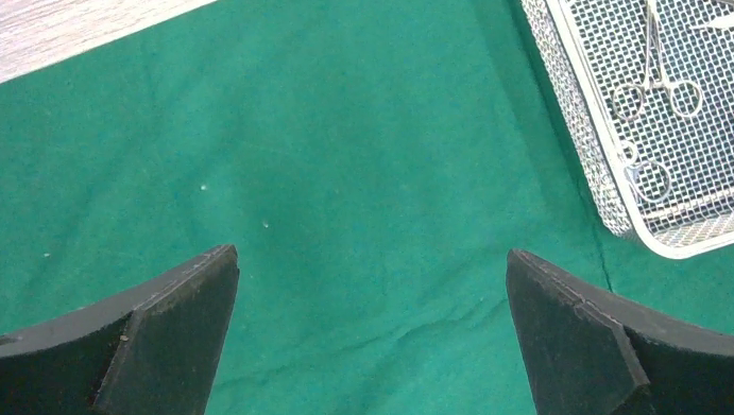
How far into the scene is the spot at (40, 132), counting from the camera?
The depth at the spot at (40, 132) is 15.4 in.

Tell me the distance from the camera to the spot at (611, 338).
The depth at the spot at (611, 338) is 3.2 in.

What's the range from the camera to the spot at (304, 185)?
Looking through the camera, the spot at (304, 185) is about 14.5 in away.

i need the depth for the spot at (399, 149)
In this image, the depth of the spot at (399, 149) is roughly 14.2 in.

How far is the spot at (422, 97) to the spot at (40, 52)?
From the spot at (422, 97) to the spot at (40, 52) it is 13.0 in.

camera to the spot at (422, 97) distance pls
The camera is separated from the spot at (422, 97) by 14.2 in.

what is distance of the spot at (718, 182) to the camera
In camera coordinates, the spot at (718, 182) has a depth of 13.2 in.

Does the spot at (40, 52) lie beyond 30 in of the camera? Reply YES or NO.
NO

